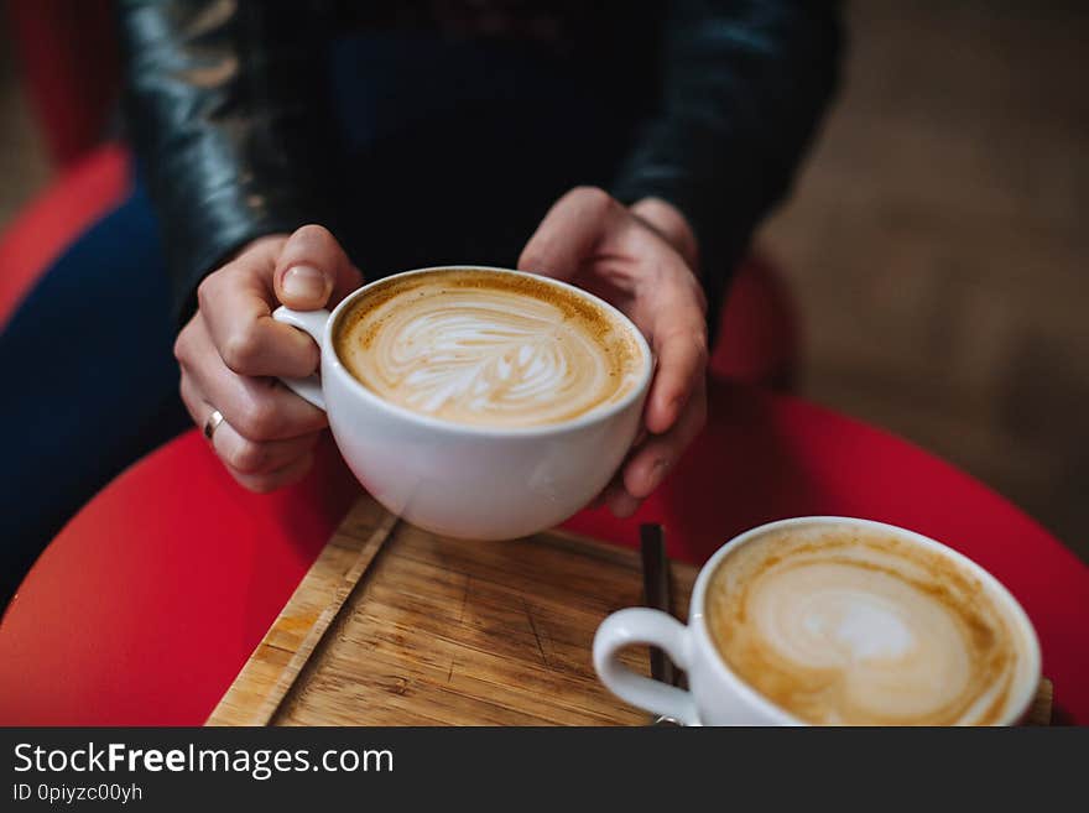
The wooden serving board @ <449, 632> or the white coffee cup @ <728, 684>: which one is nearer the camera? The white coffee cup.
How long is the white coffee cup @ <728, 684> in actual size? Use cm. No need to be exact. 13 cm.
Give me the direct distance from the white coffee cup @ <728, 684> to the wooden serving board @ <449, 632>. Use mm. 125 mm.
